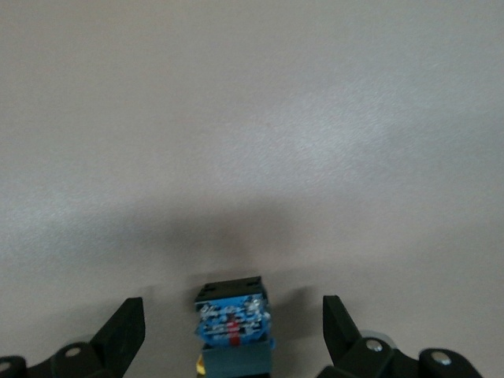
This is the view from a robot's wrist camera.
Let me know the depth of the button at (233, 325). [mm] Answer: Around 139 millimeters
